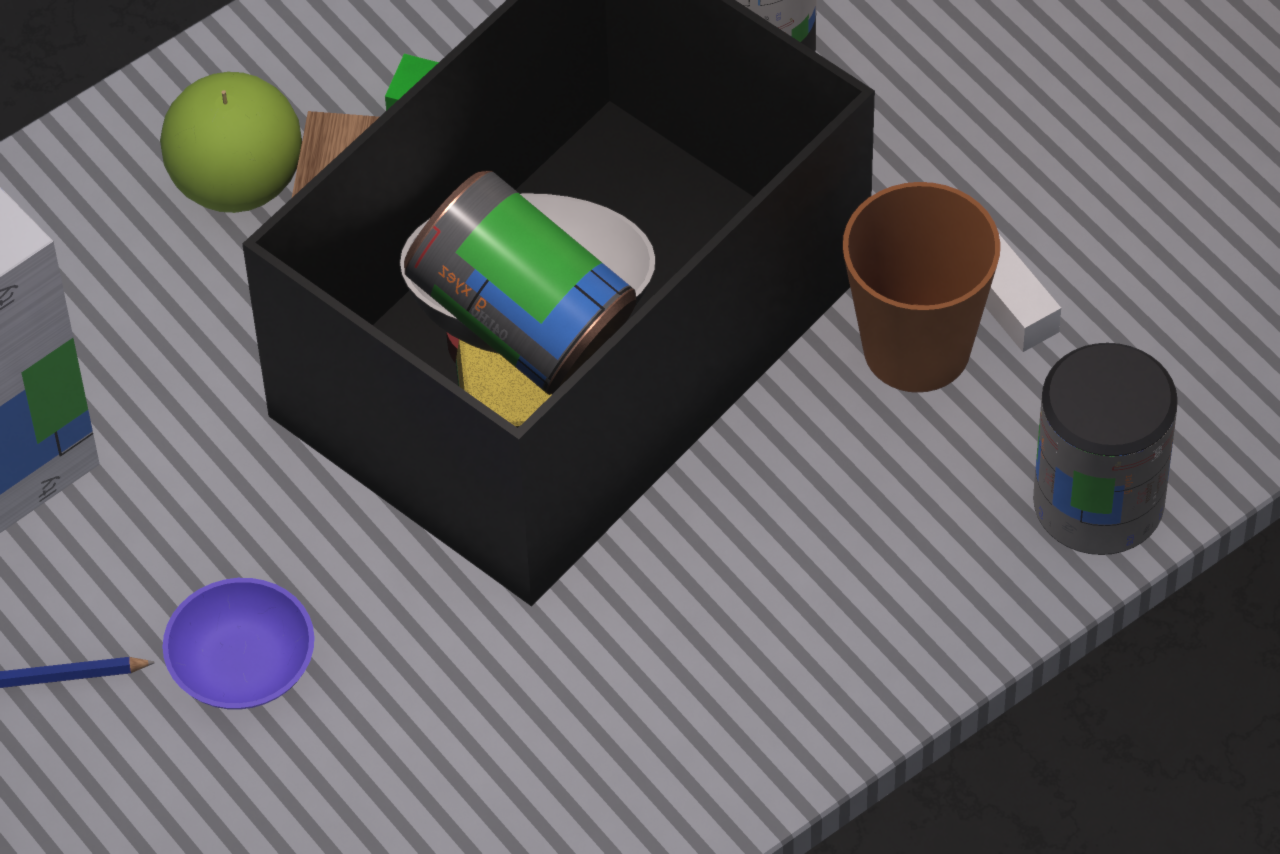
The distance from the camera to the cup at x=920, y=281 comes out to 282 centimetres.
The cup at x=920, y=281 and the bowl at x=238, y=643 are 45 centimetres apart.
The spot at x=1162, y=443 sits 267 centimetres from the camera.
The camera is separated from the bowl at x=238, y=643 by 272 centimetres.
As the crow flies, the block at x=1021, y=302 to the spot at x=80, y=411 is 54 centimetres.
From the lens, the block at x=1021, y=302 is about 281 centimetres away.
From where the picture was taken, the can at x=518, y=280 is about 262 centimetres away.
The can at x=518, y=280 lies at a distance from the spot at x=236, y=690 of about 28 centimetres.
